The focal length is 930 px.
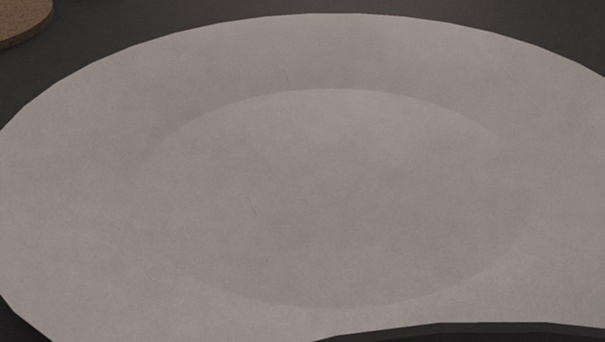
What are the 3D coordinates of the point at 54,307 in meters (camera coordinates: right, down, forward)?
(-0.064, 0.035, 0.239)

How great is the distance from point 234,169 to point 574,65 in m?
0.136

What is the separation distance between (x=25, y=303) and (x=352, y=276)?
0.292 feet

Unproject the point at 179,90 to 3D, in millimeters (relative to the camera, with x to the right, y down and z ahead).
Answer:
(-46, -31, 351)

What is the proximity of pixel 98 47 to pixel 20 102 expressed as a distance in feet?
0.178

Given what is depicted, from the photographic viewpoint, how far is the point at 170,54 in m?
0.368

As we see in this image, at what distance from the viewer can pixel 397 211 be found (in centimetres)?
29.0

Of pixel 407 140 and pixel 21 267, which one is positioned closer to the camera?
pixel 21 267

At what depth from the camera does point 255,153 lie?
32.1 cm

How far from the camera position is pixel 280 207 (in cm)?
29.3

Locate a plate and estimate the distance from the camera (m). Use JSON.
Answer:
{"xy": [306, 185], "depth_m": 0.304}

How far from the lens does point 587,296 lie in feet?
0.794

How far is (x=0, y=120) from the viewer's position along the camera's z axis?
0.352 m

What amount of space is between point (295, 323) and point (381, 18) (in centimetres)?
18.5

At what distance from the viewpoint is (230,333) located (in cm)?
23.5

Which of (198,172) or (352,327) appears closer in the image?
(352,327)

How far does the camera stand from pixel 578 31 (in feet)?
1.351

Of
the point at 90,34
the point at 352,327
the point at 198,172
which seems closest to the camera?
the point at 352,327
